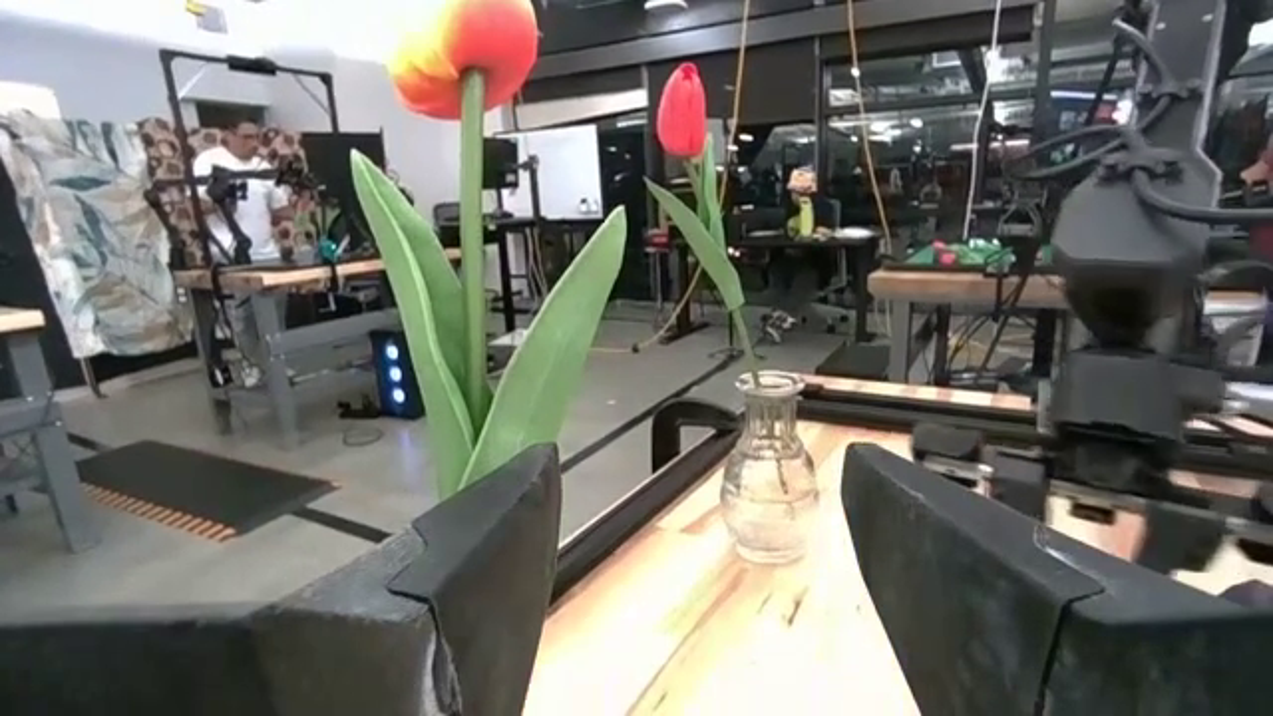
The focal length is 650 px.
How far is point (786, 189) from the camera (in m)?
4.60
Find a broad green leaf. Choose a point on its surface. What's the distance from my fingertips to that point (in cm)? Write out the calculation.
Where the fingertips would meet: at (702, 476), depth ≈ 11.0 cm
Broad green leaf: at (538, 388), depth ≈ 12.3 cm
Ahead = object depth − fingertip depth = 12.3 − 11.0 = 1.3 cm
Right of the fingertips ≈ -3.0 cm
Down from the fingertips ≈ -1.4 cm
Distance = √(ahead² + right² + down²) = √(1.3² + (-3.0)² + (-1.4)²) = 3.6 cm
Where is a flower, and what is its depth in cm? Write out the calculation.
Position in the image: (480, 32)
Edge pixels: (390, 59), (534, 59)
Apparent span = 534 − 390 = 144 px
Physical span ≈ 2.9 cm
Distance = focal length × physical span / apparent span = 650 × 2.9 / 144 = 13.1 cm
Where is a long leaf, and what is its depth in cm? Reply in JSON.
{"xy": [444, 398], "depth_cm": 12.0}
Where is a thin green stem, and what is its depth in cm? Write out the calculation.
Position in the image: (470, 82)
Edge pixels: (471, 70), (474, 428)
Apparent span = √((474 − 471)² + (428 − 70)²) = 358 px
Physical span ≈ 7.2 cm
Distance = focal length × physical span / apparent span = 650 × 7.2 / 358 = 13.1 cm
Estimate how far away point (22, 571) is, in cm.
210.6
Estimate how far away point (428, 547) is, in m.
0.07
